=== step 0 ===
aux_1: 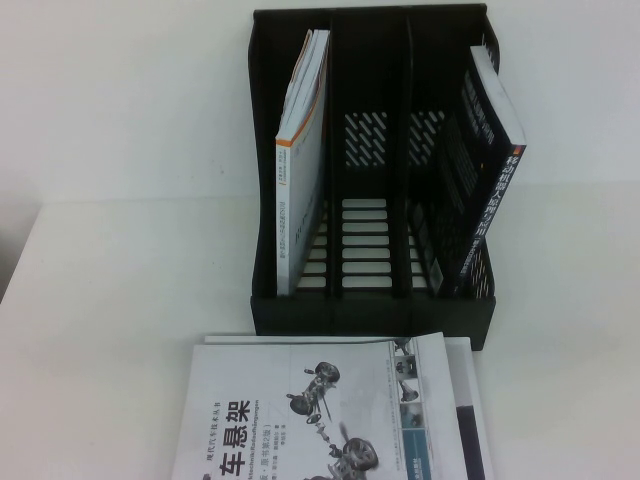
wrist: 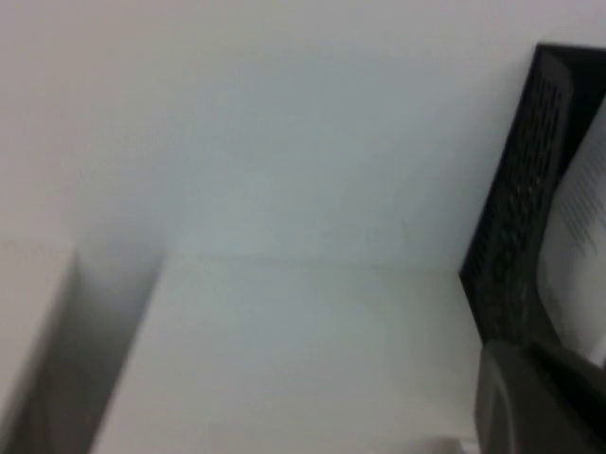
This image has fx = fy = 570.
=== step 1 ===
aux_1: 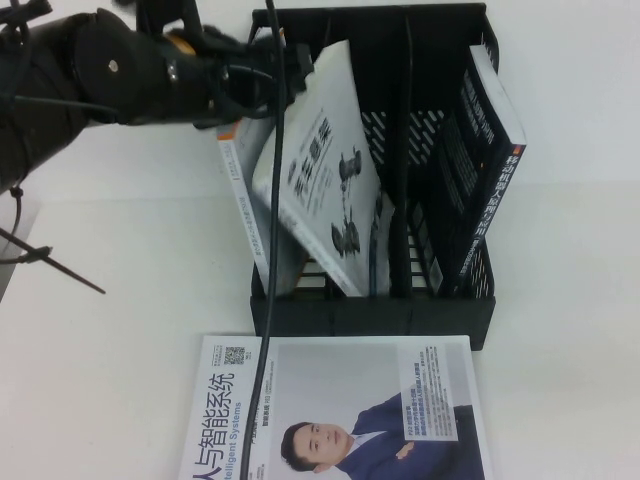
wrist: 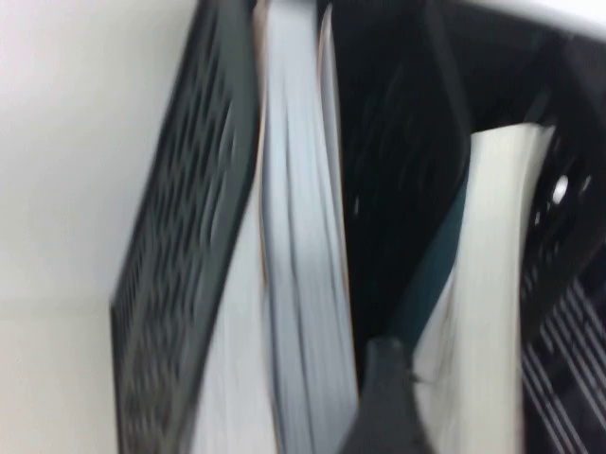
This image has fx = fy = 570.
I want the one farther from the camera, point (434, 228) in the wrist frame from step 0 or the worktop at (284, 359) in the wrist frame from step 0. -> Point (434, 228) in the wrist frame from step 0
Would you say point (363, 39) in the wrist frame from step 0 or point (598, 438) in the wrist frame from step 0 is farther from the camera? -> Point (363, 39) in the wrist frame from step 0
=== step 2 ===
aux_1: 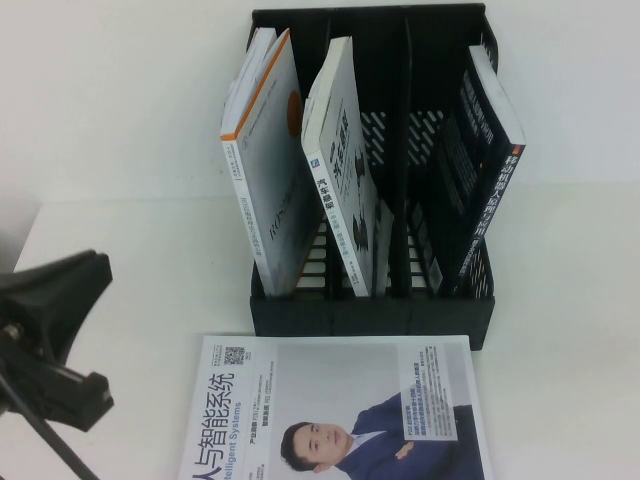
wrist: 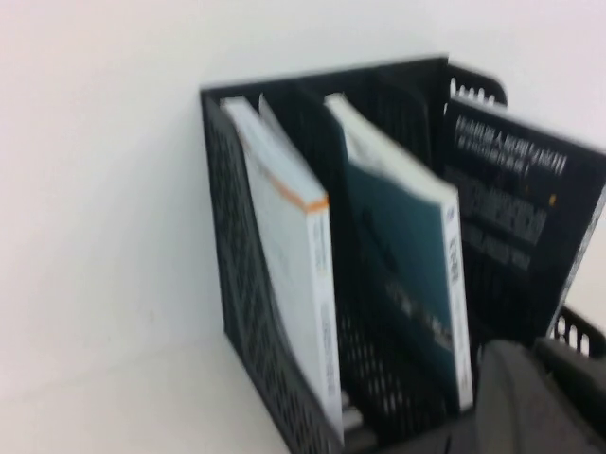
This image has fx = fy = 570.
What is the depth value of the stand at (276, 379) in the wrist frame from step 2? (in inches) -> Around 19.6 inches
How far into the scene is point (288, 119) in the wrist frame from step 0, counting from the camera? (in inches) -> Around 21.5 inches
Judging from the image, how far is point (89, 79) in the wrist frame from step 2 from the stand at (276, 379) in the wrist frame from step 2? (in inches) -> Around 11.4 inches
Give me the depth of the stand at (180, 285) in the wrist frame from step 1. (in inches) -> Around 9.7 inches
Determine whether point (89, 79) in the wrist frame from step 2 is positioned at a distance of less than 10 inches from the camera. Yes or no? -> No
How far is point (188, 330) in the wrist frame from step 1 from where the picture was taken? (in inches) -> Around 9.0 inches
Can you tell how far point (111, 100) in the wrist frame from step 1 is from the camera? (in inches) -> Around 10.8 inches
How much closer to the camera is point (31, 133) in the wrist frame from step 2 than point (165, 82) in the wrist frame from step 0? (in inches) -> 2.9 inches
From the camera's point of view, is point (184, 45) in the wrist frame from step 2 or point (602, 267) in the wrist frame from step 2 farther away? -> Point (602, 267) in the wrist frame from step 2
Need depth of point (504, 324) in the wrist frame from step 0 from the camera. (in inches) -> Around 20.6 inches
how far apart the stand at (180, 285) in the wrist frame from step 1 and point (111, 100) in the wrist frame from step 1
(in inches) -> Around 3.9 inches
